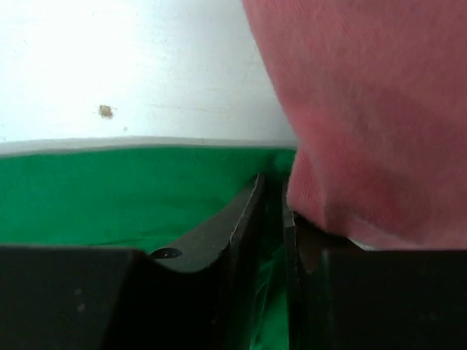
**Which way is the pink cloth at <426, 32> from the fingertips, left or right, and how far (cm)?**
4.9 cm to the right

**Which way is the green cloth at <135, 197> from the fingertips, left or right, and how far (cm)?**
6.1 cm to the left

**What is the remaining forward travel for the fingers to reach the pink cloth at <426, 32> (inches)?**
around 0.8 in

